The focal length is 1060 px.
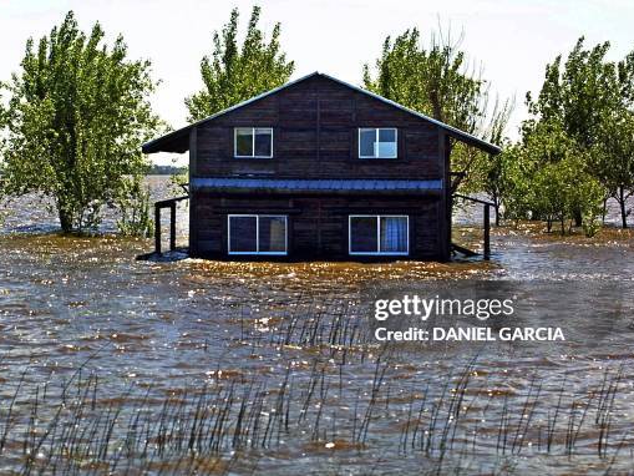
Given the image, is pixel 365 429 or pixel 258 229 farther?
pixel 258 229

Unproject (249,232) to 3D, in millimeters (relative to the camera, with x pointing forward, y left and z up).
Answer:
(39701, 2528, 211)

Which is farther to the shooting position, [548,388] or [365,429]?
[548,388]

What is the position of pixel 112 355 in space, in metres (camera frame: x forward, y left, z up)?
(20.44, 3.96, -2.28)

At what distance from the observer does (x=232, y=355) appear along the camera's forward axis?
804 inches

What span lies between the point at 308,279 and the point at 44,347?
13839 millimetres

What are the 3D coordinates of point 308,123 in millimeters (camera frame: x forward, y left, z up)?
(39472, 326, 4253)

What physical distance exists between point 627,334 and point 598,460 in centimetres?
1070

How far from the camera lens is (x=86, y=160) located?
54695mm

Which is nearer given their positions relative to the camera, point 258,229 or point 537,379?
point 537,379

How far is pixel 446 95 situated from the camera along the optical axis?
66.3 metres

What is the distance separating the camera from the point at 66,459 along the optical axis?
42.7 feet

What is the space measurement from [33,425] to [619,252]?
3719 centimetres

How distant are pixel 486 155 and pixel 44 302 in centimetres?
4171

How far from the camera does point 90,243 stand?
50.5 metres

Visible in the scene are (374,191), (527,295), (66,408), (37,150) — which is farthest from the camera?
(37,150)

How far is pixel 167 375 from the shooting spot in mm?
18473

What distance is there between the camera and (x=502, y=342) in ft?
73.3

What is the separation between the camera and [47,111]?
182 ft

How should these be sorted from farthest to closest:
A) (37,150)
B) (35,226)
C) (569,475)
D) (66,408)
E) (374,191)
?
(35,226) → (37,150) → (374,191) → (66,408) → (569,475)

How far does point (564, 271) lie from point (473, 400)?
22.5 m

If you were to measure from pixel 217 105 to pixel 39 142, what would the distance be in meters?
11.7

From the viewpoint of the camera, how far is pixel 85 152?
55.3 meters
